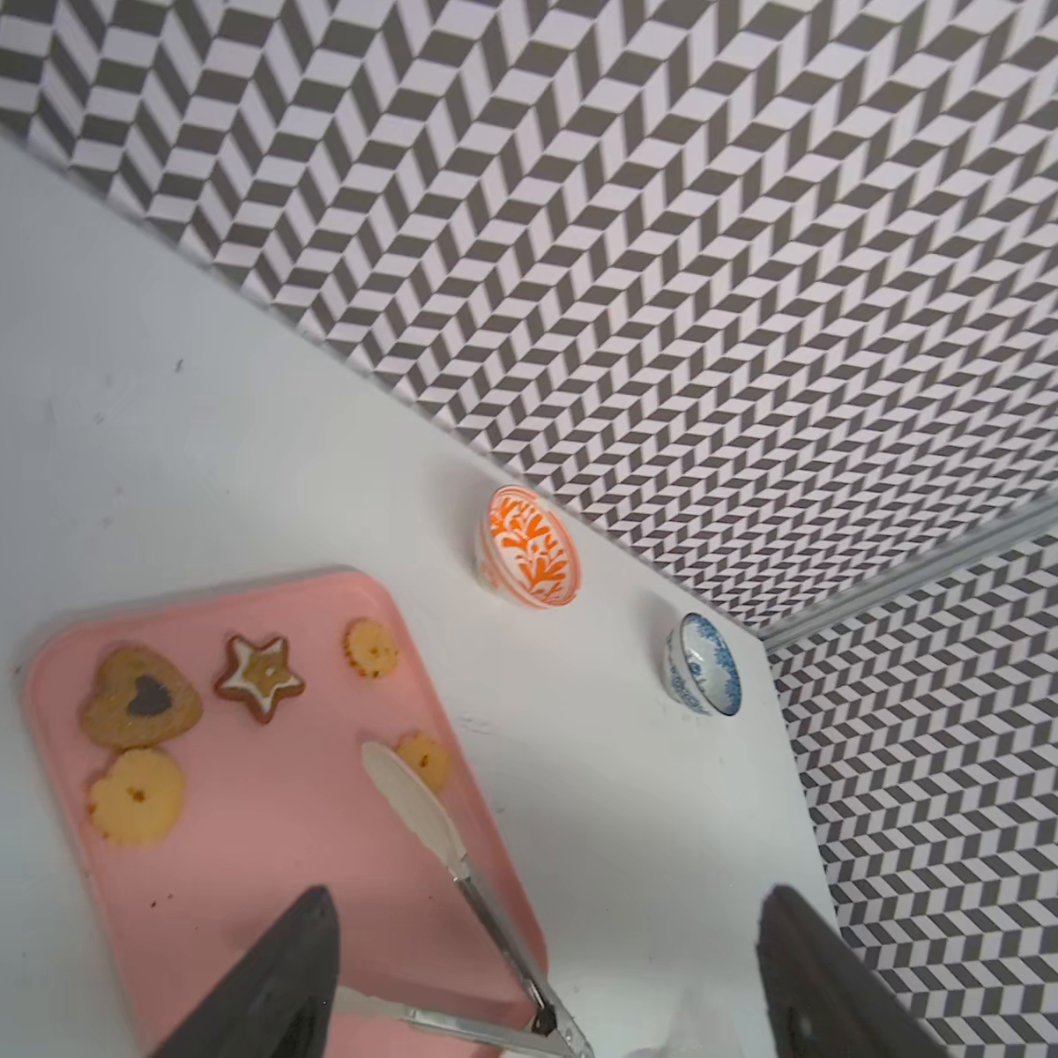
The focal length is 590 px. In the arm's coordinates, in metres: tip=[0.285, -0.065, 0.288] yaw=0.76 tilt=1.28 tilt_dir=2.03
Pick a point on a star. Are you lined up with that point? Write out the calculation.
Star: at (263, 677)
Where the gripper would land if it went straight down: (51, 1005)
Error right in the picture ≈ 0.046 m
Error up in the picture ≈ 0.157 m
Picture right, in the arm's axes = (cos(yaw), sin(yaw)) = (cos(0.76), sin(0.76)) = (0.725, 0.689)
Picture up, in the arm's axes = (-sin(yaw), cos(yaw)) = (-0.689, 0.725)
Move = error right · picture right + error up · picture up = 0.046 · (0.725, 0.689) + 0.157 · (-0.689, 0.725) = (-0.075, 0.146) m
Goal = tip + move = (0.285, -0.065) + (-0.075, 0.146) = (0.210, 0.081) m
Length of the move = √((-0.075)² + 0.146²) = 0.164 m
Lined up (within 0.02 m)? 0.164 ≥ 0.02, so no
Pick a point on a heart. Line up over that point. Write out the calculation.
Heart: at (140, 711)
Where the gripper would land if it went straight down: (51, 1005)
Error right in the picture ≈ -0.011 m (measured in the arm's xy plane; from this camera angle, the point appears right of the landing spot)
Error up in the picture ≈ 0.118 m
Picture right, in the arm's axes = (cos(yaw), sin(yaw)) = (cos(0.76), sin(0.76)) = (0.725, 0.689)
Picture up, in the arm's axes = (-sin(yaw), cos(yaw)) = (-0.689, 0.725)
Move = error right · picture right + error up · picture up = -0.011 · (0.725, 0.689) + 0.118 · (-0.689, 0.725) = (-0.089, 0.078) m
Goal = tip + move = (0.285, -0.065) + (-0.089, 0.078) = (0.196, 0.013) m
Length of the move = √((-0.089)² + 0.078²) = 0.118 m
Lined up already (within 0.02 m)? 0.118 ≥ 0.02, so no
